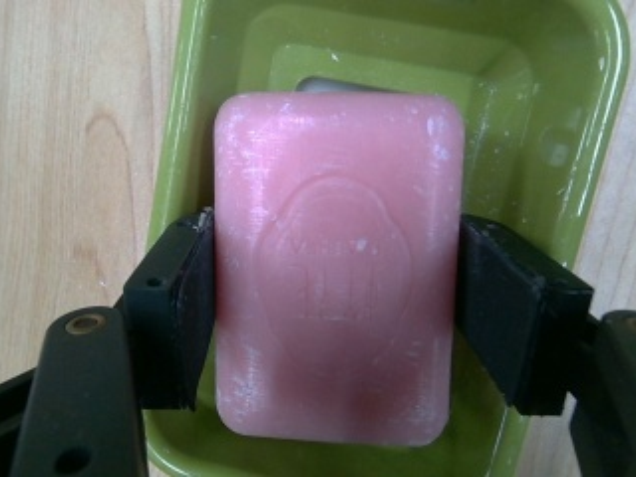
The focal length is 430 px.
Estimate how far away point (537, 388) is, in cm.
6.7
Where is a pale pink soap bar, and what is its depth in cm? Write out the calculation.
Pixel: (338, 163)
Edge pixels: (338, 94), (338, 440)
Size in pixels = 440 - 94 = 346 px
True size ≈ 6.5 cm
Depth = focal length × true size / size in pixels = 430 × 6.5 / 346 = 8.1 cm
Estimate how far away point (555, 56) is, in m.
0.093
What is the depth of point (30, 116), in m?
0.132
